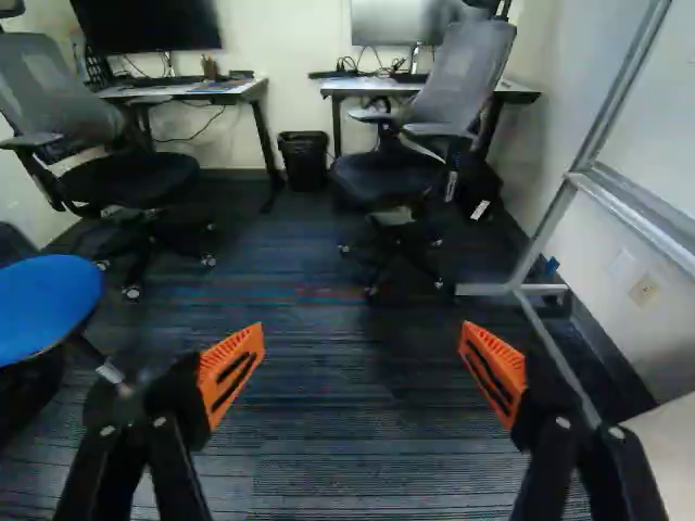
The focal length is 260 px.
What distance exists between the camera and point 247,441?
2.792 feet

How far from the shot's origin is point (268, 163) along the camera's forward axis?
6.831ft

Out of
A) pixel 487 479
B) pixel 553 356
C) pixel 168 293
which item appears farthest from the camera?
pixel 168 293

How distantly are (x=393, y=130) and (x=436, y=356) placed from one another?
1067mm

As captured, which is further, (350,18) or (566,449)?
(350,18)

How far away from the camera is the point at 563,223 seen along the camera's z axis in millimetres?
1275

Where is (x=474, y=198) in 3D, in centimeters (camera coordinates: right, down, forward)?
(80.5, -51.1, 179.5)

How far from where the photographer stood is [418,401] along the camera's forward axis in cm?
94.8

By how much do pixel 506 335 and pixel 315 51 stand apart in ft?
6.743

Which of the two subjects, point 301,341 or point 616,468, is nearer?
point 616,468

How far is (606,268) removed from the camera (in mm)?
1042

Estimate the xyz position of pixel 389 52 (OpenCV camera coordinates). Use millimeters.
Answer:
(207, -1450, 1697)

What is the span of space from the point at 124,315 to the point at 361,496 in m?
1.285

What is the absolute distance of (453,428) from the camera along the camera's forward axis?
88.4cm

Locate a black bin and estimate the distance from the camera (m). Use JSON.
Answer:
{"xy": [303, 161], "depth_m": 1.950}

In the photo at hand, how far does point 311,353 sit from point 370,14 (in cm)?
190.4

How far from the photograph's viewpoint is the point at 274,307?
1.259m

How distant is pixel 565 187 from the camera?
87.4cm
